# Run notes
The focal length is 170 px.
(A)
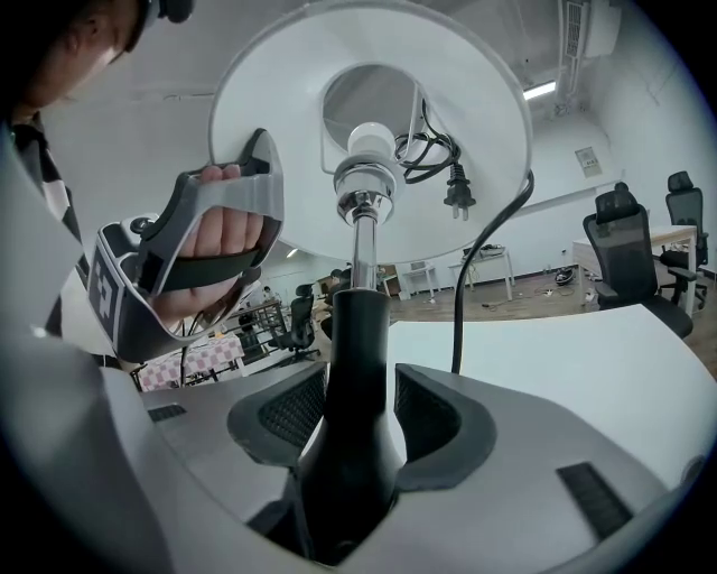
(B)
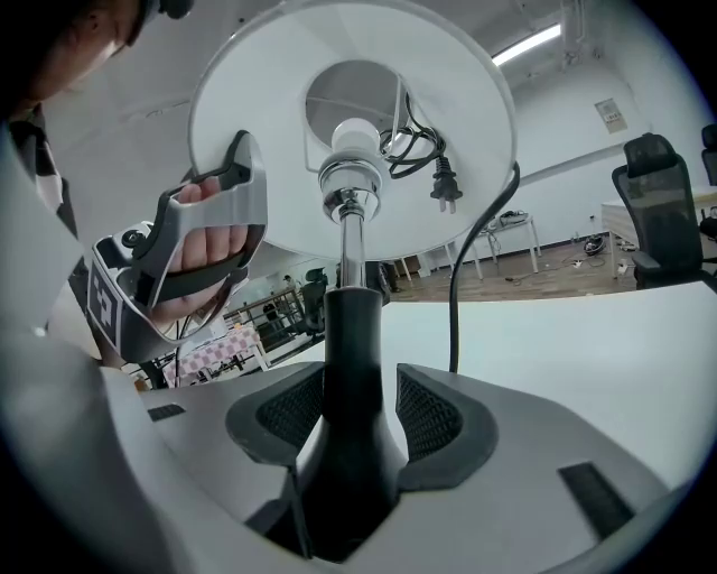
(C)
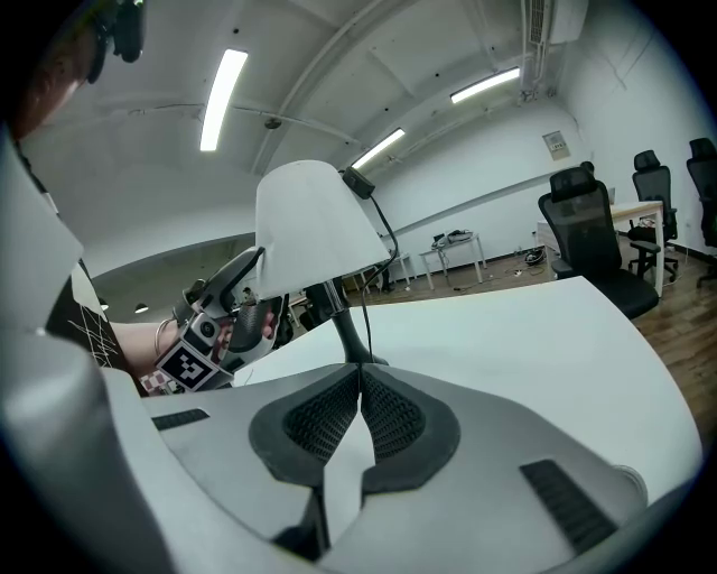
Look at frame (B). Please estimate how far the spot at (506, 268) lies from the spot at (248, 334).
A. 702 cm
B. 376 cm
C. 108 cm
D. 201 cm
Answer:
B
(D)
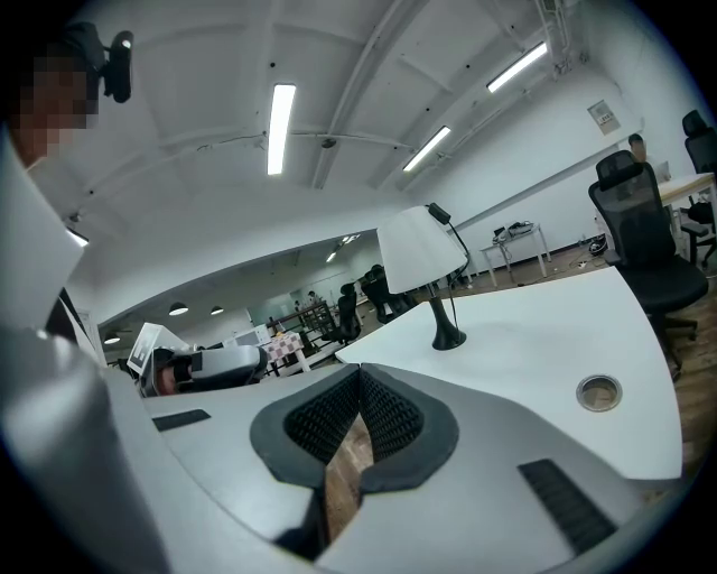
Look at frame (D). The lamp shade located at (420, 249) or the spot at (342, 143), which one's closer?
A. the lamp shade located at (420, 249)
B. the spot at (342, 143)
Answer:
A
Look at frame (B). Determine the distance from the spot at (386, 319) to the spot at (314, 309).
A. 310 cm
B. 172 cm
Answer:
B
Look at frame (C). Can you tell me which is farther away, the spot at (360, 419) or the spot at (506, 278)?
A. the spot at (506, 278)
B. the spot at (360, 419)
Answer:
A
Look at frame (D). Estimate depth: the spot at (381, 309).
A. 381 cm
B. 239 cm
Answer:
B
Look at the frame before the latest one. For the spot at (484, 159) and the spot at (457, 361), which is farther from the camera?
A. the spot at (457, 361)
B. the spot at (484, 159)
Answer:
B
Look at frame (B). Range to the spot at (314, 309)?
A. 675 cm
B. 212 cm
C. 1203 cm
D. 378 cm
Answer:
B
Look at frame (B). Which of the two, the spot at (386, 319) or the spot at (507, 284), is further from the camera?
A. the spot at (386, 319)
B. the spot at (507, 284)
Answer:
B
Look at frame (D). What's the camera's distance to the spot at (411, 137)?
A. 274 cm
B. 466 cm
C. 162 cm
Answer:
A
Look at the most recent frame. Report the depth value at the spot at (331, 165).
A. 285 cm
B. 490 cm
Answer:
A
